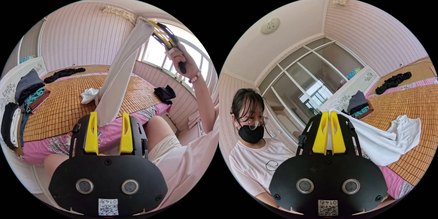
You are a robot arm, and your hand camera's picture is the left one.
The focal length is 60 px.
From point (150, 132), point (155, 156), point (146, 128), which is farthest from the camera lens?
point (146, 128)

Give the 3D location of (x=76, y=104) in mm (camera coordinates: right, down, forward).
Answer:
(-260, -54, 446)

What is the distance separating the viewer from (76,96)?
517 millimetres

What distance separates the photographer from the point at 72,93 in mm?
535

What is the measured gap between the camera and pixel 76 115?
0.38 metres

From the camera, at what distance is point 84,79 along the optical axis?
30.75 inches

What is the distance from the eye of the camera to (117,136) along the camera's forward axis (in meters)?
0.36

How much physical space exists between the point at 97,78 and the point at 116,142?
86.6cm

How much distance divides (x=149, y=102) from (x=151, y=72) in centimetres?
152.7

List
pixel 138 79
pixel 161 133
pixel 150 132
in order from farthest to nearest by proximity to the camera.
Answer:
1. pixel 138 79
2. pixel 150 132
3. pixel 161 133

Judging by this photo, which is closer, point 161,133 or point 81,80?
point 161,133

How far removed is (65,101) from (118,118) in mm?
453

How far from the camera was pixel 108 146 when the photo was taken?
36.3cm

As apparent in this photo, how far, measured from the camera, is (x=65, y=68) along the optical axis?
1.33 metres

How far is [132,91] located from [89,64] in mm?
1756

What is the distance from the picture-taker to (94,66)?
1.47 meters

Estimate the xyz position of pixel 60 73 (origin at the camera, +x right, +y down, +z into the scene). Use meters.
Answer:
(-0.864, -0.658, 0.794)

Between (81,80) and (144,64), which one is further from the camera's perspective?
(144,64)

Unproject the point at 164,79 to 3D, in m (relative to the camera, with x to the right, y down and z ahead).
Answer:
(1.429, -0.843, 1.203)

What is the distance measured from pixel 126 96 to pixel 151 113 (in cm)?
29.7

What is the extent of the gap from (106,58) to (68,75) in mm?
1492

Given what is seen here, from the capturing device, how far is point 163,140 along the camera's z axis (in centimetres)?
26.3

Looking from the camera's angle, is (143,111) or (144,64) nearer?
(143,111)
